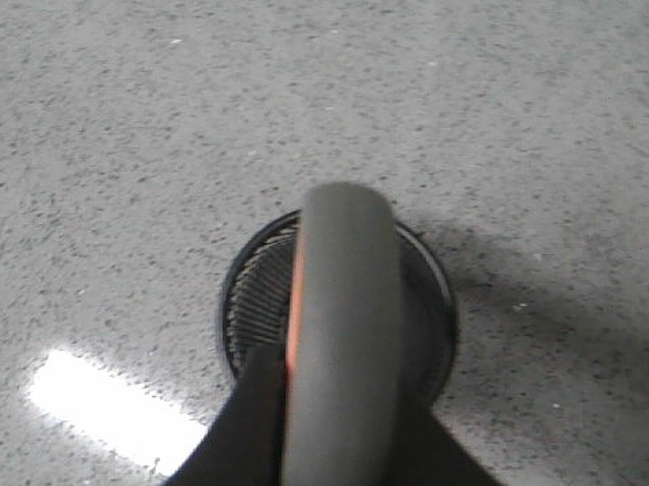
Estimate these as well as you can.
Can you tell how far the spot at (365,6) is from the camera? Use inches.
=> About 14.8 inches.
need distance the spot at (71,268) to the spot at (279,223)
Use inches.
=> About 6.3 inches.
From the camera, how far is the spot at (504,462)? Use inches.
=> About 12.5 inches.
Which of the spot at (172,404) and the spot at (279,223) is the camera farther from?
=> The spot at (172,404).
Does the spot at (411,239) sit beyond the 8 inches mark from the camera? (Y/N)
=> Y.
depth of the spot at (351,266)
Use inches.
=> About 2.9 inches.
